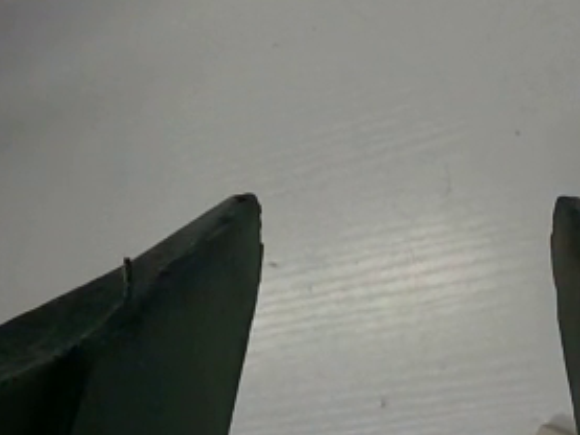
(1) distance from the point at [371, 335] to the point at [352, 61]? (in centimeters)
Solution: 10.6cm.
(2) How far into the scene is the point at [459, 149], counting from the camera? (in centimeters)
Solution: 29.6cm.
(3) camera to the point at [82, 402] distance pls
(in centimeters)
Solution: 8.3cm.
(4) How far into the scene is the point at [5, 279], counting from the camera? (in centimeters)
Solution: 38.7cm.
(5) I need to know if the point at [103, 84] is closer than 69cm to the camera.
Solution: Yes.
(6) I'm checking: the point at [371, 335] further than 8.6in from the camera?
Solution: Yes.
